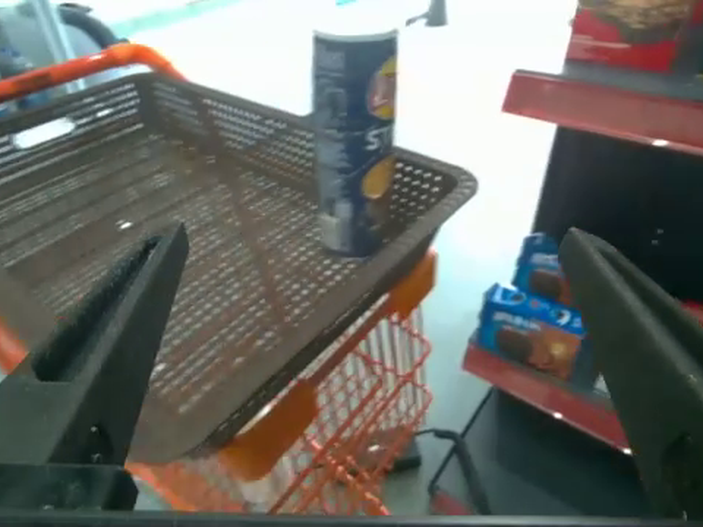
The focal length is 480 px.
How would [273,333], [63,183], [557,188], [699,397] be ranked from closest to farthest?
[699,397] < [273,333] < [63,183] < [557,188]

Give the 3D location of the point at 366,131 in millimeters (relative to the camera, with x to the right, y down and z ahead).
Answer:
(11, -102, 375)

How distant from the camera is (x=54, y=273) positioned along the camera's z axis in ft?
1.508

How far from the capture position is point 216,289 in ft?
1.461

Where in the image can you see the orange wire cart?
[350, 425]

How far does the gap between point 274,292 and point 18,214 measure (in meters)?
0.324

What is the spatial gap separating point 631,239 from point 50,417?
81.6 centimetres

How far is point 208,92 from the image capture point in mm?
591

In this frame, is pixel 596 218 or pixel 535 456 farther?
pixel 535 456

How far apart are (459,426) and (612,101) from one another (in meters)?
0.914

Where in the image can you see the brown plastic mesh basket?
[57,191]

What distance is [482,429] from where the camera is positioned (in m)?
1.101

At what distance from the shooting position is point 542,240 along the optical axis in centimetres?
79.4

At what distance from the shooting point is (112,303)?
0.315 feet

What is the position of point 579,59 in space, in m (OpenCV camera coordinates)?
(0.230, -0.207, 0.495)

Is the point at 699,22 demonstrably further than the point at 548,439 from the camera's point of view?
No

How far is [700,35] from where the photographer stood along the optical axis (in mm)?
441

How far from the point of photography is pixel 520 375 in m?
0.709

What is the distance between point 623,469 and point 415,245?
3.122 feet
